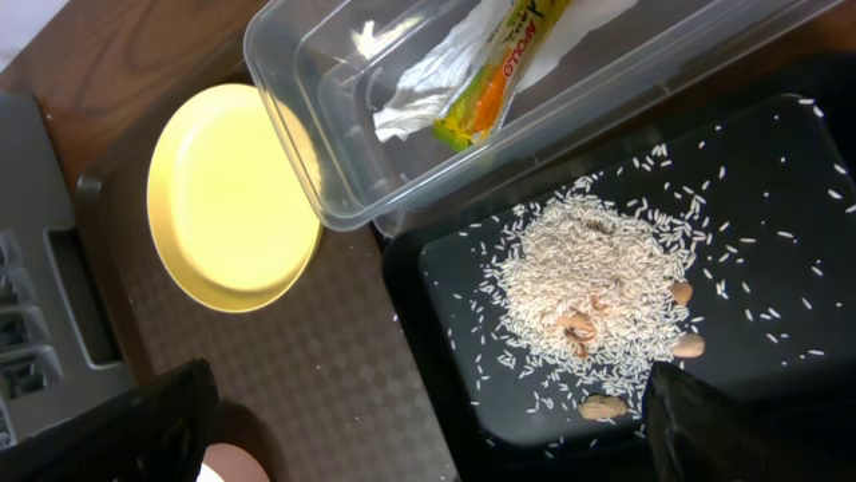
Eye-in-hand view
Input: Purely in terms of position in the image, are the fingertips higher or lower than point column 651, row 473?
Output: Higher.
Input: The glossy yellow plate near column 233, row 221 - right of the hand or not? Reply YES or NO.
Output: NO.
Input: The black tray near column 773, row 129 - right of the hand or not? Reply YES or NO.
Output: YES.
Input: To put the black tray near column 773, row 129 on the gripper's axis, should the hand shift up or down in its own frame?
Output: Up.
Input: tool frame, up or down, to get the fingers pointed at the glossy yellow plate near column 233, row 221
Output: Down.
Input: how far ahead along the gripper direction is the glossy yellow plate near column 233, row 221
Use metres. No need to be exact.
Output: ~0.27 m.
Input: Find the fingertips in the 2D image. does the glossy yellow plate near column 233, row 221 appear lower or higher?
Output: Higher.
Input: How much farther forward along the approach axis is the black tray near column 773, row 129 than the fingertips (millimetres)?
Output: ~168 mm.
